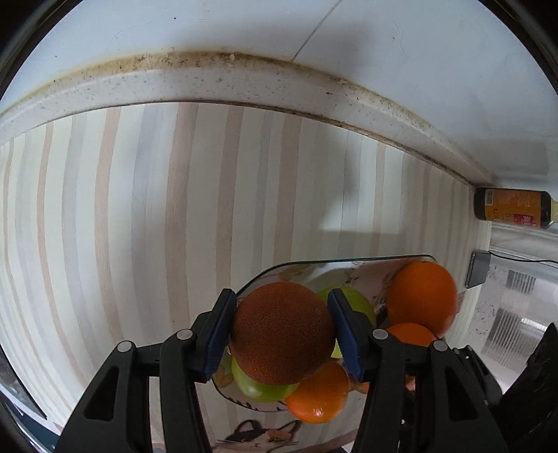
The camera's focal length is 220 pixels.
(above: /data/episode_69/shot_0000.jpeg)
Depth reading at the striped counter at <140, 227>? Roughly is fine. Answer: 0.13 m
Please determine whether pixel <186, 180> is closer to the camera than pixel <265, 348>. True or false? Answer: false
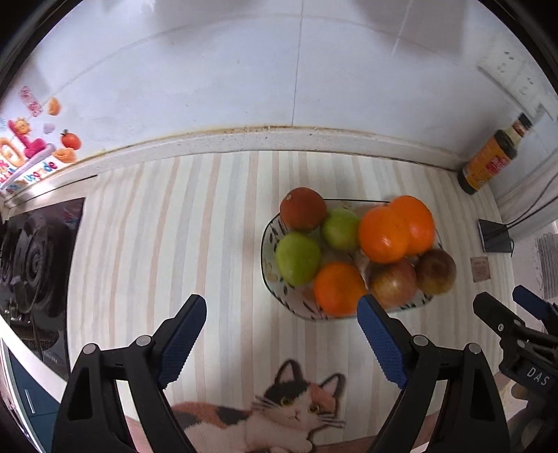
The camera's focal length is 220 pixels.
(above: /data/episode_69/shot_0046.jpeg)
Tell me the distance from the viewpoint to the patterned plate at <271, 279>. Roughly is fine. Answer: 0.25 m
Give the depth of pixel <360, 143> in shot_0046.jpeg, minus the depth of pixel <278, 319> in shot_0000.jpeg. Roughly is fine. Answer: 0.24 m
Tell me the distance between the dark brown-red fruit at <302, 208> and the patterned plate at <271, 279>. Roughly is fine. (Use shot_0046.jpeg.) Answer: 0.09 m
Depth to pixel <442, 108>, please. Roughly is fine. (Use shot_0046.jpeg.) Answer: 0.23 m
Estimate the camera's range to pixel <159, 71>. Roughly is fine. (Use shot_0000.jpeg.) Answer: 0.08 m
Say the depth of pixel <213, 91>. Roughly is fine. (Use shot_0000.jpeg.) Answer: 0.12 m
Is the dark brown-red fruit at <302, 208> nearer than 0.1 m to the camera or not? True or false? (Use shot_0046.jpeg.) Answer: false
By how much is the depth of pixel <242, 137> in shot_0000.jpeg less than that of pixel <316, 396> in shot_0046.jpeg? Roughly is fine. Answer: 0.08 m
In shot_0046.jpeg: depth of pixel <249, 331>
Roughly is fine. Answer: 0.25 m
